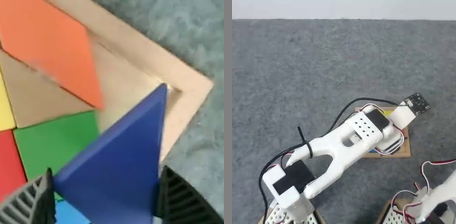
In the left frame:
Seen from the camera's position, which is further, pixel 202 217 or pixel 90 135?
pixel 90 135

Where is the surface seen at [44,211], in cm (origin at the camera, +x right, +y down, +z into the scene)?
(-2.1, 3.1, 10.7)

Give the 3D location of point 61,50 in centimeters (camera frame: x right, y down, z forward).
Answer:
(-1.9, -2.3, 12.9)

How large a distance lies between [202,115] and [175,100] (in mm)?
13

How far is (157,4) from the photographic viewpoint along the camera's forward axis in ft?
0.436

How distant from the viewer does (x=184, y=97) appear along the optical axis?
0.142 metres

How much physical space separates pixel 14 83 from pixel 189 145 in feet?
0.250

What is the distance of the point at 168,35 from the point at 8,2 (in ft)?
0.197

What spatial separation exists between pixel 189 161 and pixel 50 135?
60 mm

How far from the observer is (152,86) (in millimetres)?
140

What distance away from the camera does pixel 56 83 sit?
0.436ft

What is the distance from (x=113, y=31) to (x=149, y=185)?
0.187 ft

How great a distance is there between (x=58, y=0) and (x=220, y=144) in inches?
3.39

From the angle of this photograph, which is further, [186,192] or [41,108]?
[41,108]

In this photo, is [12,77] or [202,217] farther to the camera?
[12,77]

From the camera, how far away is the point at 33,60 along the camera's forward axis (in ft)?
0.426

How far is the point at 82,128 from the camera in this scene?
5.48 inches

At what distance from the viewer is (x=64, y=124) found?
13.8 cm

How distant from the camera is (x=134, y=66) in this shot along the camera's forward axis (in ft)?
0.447

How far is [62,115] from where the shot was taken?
0.136 metres

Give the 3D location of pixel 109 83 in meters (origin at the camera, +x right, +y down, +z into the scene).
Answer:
(-0.001, -0.011, 0.136)
